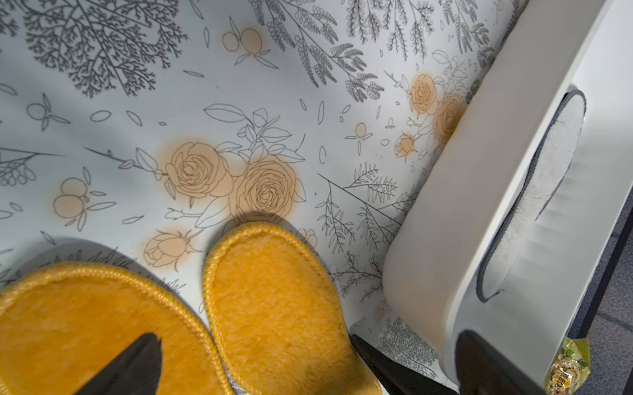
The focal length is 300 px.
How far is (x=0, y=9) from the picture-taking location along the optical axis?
0.312 feet

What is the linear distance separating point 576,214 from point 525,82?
0.231 m

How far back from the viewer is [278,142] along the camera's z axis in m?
0.170

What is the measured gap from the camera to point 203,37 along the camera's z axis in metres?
0.133

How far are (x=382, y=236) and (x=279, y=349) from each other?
0.107 metres

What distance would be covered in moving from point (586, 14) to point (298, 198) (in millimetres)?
228

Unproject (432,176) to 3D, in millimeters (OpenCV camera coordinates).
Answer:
(90, -16, 242)

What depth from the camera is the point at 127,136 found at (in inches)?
5.00

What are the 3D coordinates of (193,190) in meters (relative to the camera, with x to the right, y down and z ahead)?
(-0.062, -0.004, 0.150)

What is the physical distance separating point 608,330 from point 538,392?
2.714 feet

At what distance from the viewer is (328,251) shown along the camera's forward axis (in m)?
0.214

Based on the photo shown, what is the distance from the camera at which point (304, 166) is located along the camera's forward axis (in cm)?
18.4

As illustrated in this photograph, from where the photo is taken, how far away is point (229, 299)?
0.570 ft

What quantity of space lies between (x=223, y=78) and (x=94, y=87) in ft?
0.175

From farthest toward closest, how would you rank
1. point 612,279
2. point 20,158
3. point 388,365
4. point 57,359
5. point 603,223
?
point 612,279
point 603,223
point 388,365
point 57,359
point 20,158

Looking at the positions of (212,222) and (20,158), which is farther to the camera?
(212,222)

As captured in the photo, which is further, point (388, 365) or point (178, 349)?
point (388, 365)

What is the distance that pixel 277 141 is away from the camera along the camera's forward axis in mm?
169

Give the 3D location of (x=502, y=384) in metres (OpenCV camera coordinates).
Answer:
(0.045, 0.042, 0.079)

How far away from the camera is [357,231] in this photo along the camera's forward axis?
22.6 centimetres

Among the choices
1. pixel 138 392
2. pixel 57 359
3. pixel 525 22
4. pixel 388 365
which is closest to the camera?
pixel 138 392

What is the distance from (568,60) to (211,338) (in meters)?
0.274

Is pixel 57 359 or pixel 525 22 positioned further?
pixel 525 22
